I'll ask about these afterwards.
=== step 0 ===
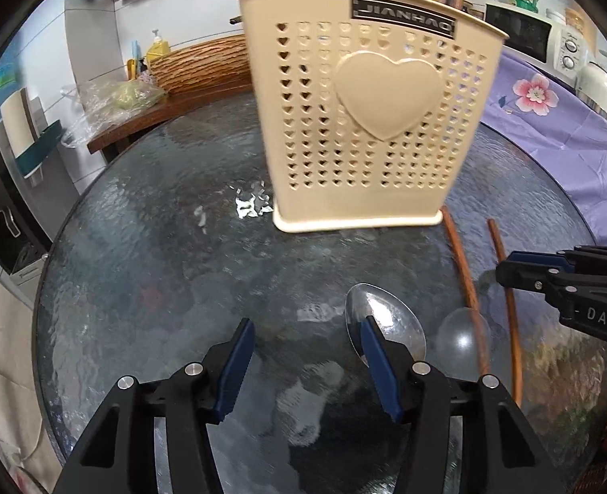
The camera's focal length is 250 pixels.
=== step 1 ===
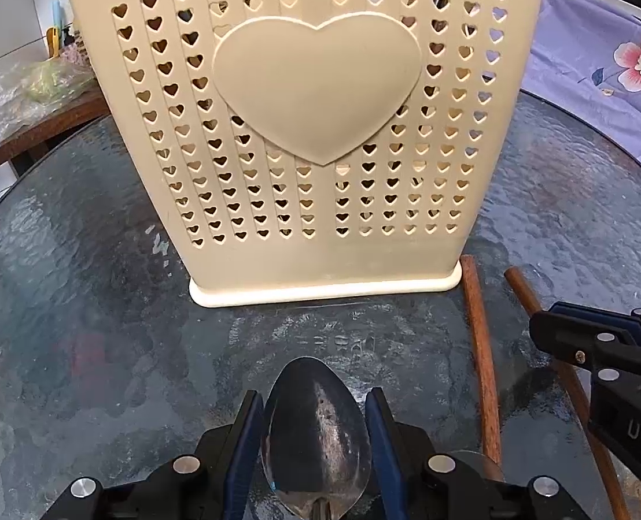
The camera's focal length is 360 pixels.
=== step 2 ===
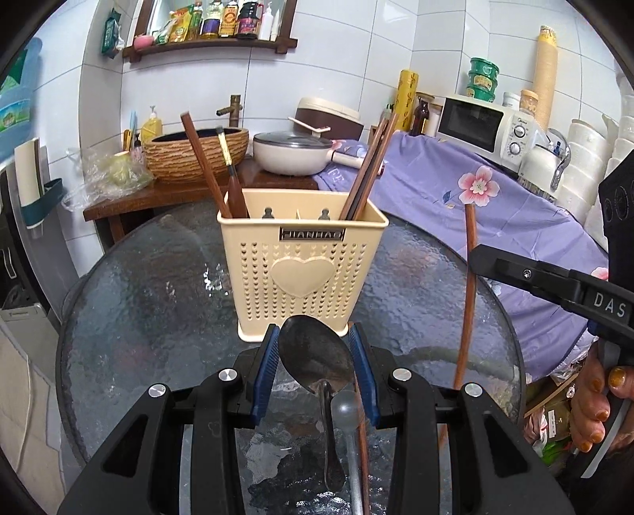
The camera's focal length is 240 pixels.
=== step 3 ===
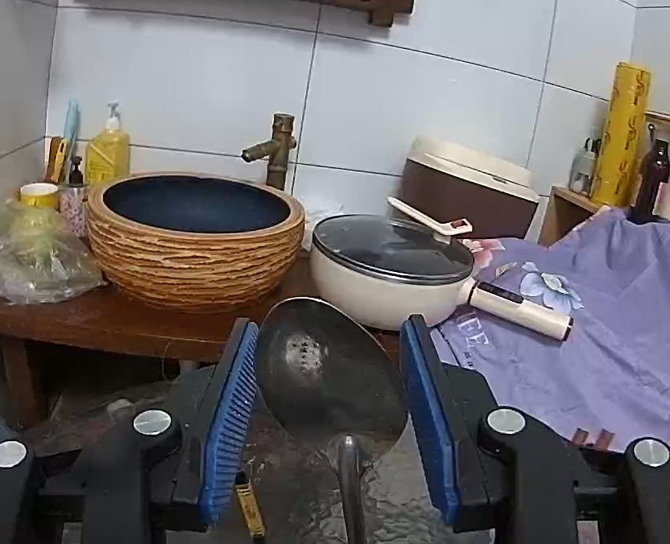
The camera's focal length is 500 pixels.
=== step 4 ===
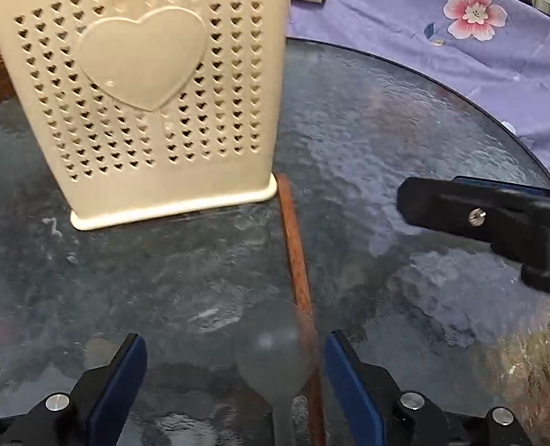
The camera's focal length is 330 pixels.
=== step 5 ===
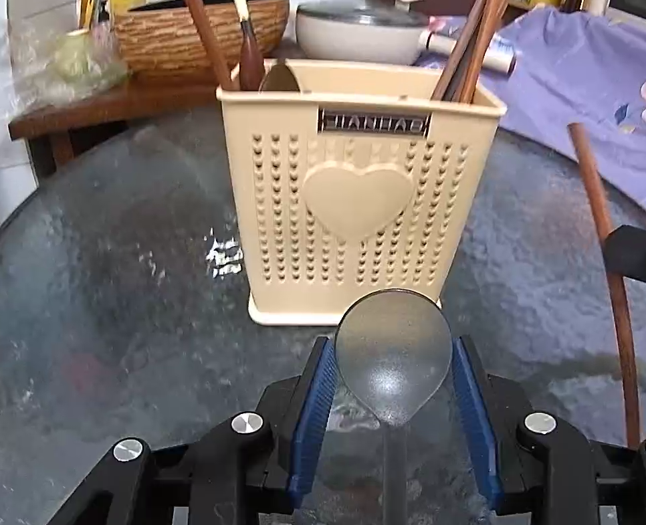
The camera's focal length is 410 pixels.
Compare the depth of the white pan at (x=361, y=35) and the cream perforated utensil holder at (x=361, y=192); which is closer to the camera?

The cream perforated utensil holder

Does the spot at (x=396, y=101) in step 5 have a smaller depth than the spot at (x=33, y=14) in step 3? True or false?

True

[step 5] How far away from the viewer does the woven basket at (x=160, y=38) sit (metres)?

0.621 m

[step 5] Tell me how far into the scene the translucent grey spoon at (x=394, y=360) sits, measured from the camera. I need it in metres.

0.120 m

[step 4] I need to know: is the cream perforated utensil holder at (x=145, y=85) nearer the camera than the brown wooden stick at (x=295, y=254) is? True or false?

True

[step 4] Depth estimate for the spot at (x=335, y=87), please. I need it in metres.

0.366 m

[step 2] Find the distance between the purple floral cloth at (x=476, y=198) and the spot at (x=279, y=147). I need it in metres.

0.684 m

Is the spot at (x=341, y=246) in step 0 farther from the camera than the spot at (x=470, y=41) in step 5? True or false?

False

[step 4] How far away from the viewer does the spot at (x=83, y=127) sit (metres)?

0.140 m

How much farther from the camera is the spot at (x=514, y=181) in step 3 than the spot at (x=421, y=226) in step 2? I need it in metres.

0.274 m

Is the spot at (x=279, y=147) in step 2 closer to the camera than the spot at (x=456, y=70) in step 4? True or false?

False

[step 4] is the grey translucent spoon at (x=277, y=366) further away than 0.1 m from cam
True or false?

True

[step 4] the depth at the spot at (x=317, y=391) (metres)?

0.129 m

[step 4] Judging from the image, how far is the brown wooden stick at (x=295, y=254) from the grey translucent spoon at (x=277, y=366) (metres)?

0.060 m

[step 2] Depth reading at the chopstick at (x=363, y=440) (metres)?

0.187 m

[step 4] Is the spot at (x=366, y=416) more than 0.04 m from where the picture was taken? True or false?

True

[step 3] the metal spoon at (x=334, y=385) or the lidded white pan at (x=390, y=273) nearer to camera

The metal spoon

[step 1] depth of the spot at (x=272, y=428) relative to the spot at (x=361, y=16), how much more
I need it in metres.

0.032 m

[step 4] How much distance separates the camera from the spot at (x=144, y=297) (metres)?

0.156 m

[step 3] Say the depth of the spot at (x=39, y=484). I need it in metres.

0.069 m

